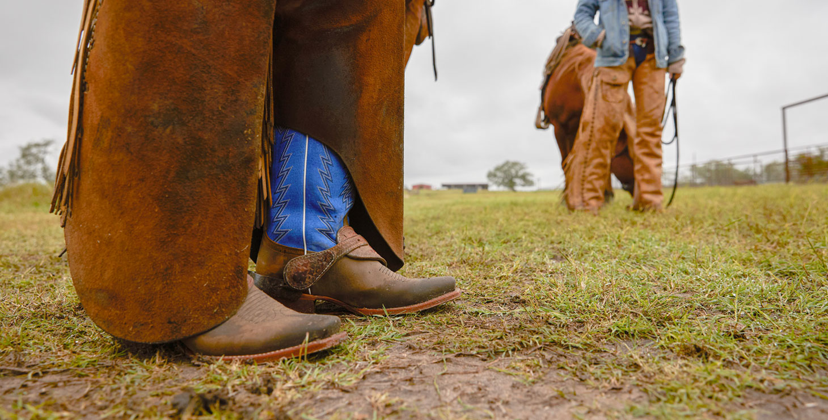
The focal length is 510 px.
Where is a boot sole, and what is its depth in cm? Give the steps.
Location: (277, 353)
Edge pixels: (188, 355), (347, 336)
Apparent span = √((347 - 188)² + (355 - 336)²) = 160 px
Real span ≈ 21.6 cm
Distance from the camera = focal length · real span / apparent span = 510 · 21.6 / 160 = 68.8 cm
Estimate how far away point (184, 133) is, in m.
0.68
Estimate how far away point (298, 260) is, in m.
0.85
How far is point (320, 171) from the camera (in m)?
0.89
